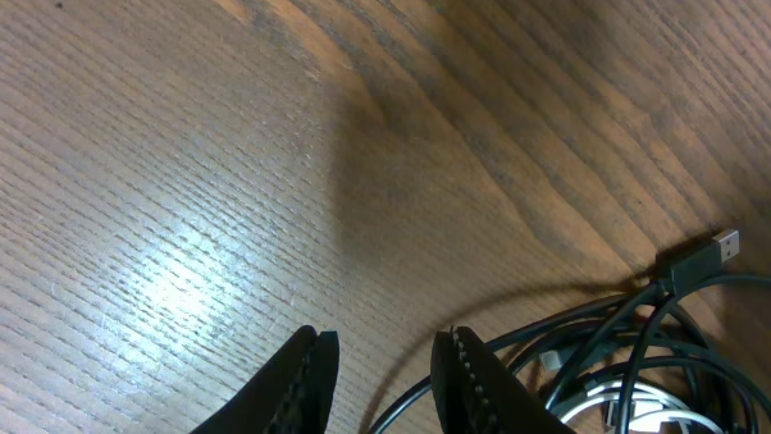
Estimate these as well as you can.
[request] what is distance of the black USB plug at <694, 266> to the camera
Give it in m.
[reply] 0.184m
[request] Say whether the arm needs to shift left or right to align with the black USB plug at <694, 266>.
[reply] Right
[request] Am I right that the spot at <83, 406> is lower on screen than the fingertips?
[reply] Yes
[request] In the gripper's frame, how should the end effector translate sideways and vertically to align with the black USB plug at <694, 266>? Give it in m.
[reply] 0.139m right, then 0.034m down
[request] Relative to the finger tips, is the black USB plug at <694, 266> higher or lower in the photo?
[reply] Higher
